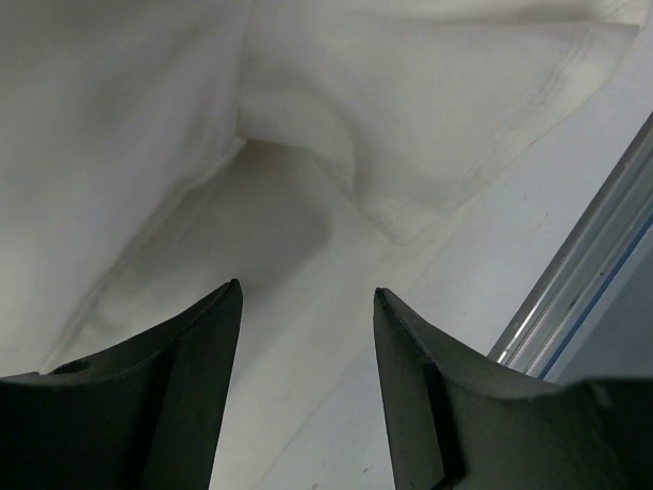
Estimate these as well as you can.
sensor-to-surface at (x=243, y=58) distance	11.5 cm.
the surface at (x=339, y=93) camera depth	13.3 cm.
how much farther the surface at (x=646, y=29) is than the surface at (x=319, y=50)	8.6 cm.
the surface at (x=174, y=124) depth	11.7 cm.
